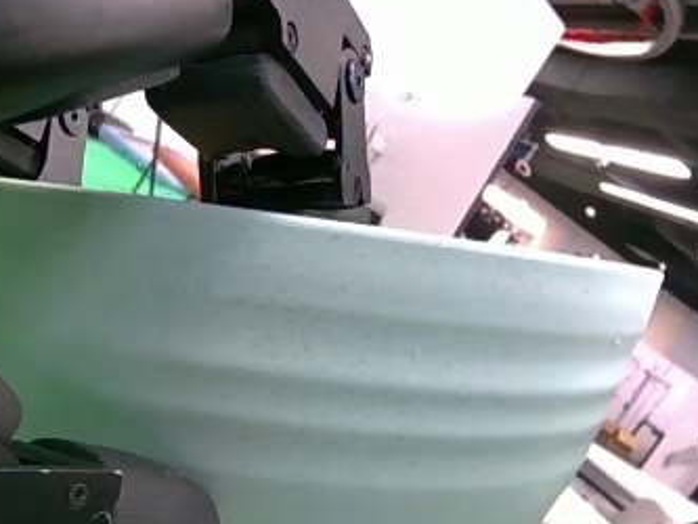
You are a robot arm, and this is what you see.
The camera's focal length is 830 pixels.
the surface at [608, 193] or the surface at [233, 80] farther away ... The surface at [608, 193].
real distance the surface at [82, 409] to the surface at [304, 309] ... 33 mm.
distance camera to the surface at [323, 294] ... 101 mm.
